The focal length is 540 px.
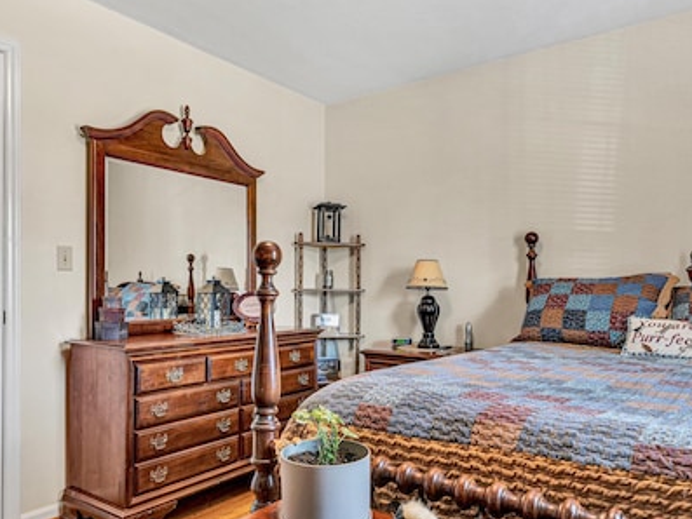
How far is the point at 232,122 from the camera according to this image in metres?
3.41

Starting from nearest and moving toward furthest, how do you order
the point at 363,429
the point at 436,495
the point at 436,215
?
the point at 436,495 < the point at 363,429 < the point at 436,215

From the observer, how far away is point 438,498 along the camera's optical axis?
44.1 inches

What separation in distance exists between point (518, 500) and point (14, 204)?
2.27 m

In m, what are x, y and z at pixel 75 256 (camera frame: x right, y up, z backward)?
(-1.28, 0.01, -2.51)

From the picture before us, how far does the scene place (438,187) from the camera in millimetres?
3668

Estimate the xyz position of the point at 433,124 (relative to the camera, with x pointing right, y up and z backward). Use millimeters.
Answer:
(587, 908, -3718)

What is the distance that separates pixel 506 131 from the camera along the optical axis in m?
3.42

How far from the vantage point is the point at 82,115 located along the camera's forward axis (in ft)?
8.45

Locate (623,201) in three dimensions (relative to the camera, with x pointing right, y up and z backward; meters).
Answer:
(1.52, 0.31, -3.02)

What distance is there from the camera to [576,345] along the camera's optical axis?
2576 mm

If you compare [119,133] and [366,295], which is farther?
[366,295]

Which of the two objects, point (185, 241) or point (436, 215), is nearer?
point (185, 241)

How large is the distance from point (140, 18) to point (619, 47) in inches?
102

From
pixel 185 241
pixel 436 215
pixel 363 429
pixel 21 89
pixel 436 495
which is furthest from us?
pixel 436 215

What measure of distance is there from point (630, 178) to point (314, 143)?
216 cm

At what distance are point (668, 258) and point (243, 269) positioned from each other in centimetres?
239

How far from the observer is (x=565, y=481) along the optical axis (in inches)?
40.9

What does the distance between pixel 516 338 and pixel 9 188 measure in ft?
8.17

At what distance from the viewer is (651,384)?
5.31 feet

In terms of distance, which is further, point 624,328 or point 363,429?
point 624,328

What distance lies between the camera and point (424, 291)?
3672 millimetres

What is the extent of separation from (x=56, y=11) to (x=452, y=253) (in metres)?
2.55
